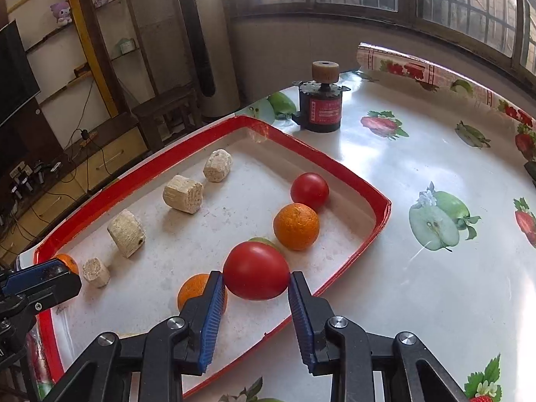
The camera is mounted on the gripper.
[request] How wide is the red tomato @ (256, 272), for grasping purposes? Answer in m. Format: JSON
[reply] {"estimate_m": 0.034}
[request] Work out how far the cork lid @ (324, 70) is from the camera's viewpoint. Answer in m. Format: JSON
[reply] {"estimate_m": 0.231}
[request] What is the distance between the camera and the red tomato @ (256, 272)? Answer in m. Format: JSON
[reply] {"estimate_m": 0.111}
[request] Please report the distance between the lens and the tray @ (183, 246). Answer in m. Format: JSON
[reply] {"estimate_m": 0.197}
[request] what's the real distance the tray @ (183, 246) to the cork lid @ (324, 70)
Answer in m. Format: JSON
[reply] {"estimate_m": 0.245}
